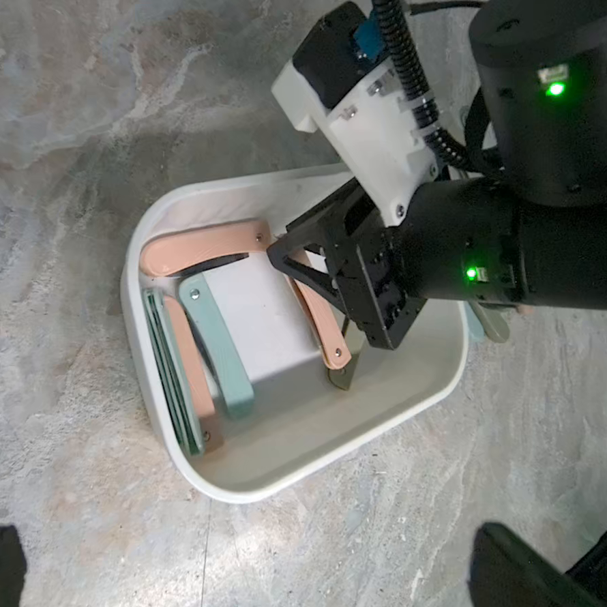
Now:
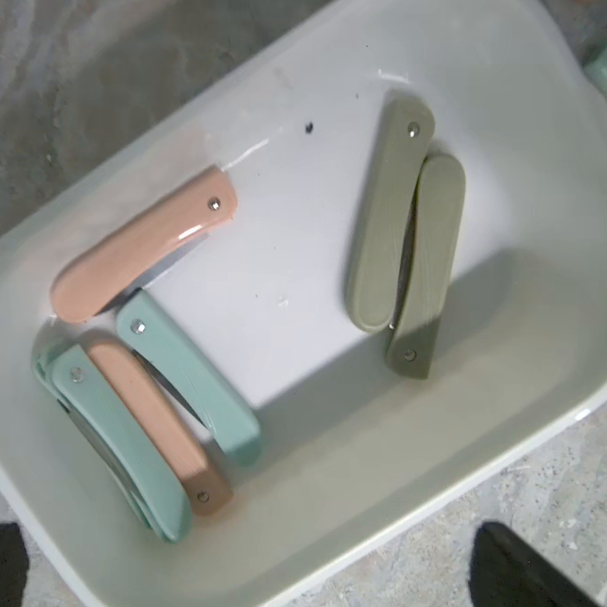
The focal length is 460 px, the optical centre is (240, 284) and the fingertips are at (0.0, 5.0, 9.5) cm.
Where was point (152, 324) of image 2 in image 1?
[204, 296]
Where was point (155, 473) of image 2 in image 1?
[192, 398]
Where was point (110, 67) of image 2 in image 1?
[214, 139]
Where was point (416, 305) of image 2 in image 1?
[349, 343]
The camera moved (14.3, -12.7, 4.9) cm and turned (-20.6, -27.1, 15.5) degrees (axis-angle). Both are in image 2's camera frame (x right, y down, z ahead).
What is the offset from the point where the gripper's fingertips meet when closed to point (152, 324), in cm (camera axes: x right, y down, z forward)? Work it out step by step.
Same point in image 1: (204, 296)
Lens distortion: small
With the camera's turn undone = (204, 296) rotated by (20.6, 27.1, -15.5) degrees = (416, 95)
Parallax in x = 416 - 152 = 264 px
Pixels from centre = 416 - 240 = 176 px
Depth = (focal length × move right - pixels from centre × move ahead) / parallax = (460 × 14.3 - 176 × 4.9) / 264 = (6578 - 862.4) / 264 = 5715.6 / 264 = 21.7 cm
Right of the camera = (x - centre x) × depth / focal length = (152 - 240) × 21.7 / 460 = -4.2 cm
Down from the camera = (y - centre y) × depth / focal length = (324 - 284) × 21.7 / 460 = 1.9 cm
From the fingertips = (right, down, depth) - fingertips = (-4.2, 1.9, 21.7) - (0.0, 5.0, 9.5) = (-4.2, -3.1, 12.2) cm
Is that point where the fingertips would close? no
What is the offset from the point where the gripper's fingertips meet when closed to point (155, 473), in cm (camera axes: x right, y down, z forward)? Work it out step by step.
Same point in image 1: (192, 398)
Lens distortion: small
With the camera's turn undone = (192, 398) rotated by (20.6, 27.1, -15.5) degrees = (428, 209)
Parallax in x = 428 - 155 = 273 px
Pixels from centre = 428 - 240 = 188 px
Depth = (focal length × move right - pixels from centre × move ahead) / parallax = (460 × 14.3 - 188 × 4.9) / 273 = (6578 - 921.2) / 273 = 5656.8 / 273 = 20.7 cm
Right of the camera ≈ -3.8 cm
Down from the camera ≈ 7.9 cm
From the fingertips = (right, down, depth) - fingertips = (-3.8, 7.9, 20.7) - (0.0, 5.0, 9.5) = (-3.8, 2.9, 11.2) cm
Is that point where the fingertips would close? no
